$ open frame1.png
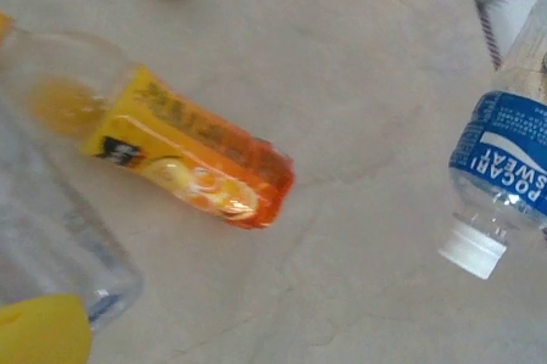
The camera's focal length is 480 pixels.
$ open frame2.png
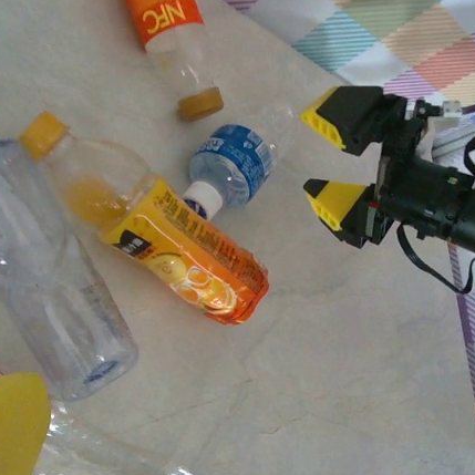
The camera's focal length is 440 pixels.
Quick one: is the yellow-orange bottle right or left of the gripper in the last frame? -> left
